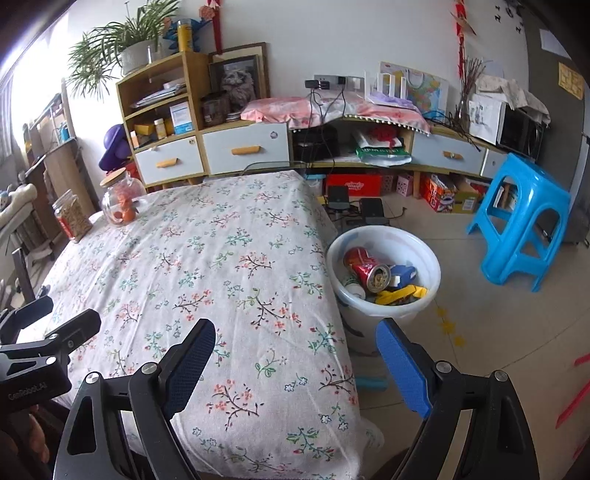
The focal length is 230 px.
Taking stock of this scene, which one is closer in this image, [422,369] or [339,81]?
[422,369]

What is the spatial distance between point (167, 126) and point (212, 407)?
1160 millimetres

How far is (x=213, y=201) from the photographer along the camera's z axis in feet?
1.595

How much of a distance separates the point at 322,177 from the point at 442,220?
2.036ft

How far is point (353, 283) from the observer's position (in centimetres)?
36.2

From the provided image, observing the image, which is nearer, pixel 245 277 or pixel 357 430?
pixel 357 430

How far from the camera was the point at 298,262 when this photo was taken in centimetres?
32.8

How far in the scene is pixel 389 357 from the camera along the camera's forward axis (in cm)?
9.1

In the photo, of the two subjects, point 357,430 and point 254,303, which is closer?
point 357,430

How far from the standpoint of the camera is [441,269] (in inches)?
27.91

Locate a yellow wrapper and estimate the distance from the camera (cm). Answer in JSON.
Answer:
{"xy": [400, 294], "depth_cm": 34.8}

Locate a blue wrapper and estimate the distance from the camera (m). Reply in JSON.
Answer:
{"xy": [404, 275], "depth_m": 0.362}

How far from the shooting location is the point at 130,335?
0.795 ft

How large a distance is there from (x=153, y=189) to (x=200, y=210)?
35.50 inches

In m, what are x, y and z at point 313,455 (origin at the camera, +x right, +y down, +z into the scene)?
(0.016, 0.179, 0.151)

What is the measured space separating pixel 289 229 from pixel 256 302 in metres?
0.155

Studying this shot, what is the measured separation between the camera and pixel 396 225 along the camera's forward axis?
908 mm

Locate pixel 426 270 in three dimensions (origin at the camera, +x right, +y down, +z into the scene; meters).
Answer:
(0.225, 0.018, 0.346)

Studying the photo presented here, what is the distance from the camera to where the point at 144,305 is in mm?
282
